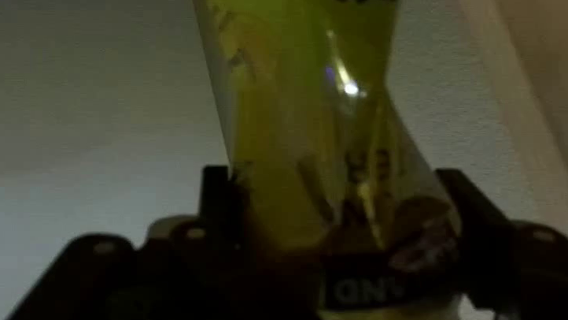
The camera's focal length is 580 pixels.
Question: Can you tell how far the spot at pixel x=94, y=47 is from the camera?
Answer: Around 0.513 m

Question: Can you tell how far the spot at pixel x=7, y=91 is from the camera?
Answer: Around 0.470 m

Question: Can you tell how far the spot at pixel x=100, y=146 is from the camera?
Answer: Around 0.514 m

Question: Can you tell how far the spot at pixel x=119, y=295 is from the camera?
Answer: Around 0.106 m

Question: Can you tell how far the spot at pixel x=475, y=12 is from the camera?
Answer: Around 0.289 m

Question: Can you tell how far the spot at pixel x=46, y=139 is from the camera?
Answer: Around 0.486 m

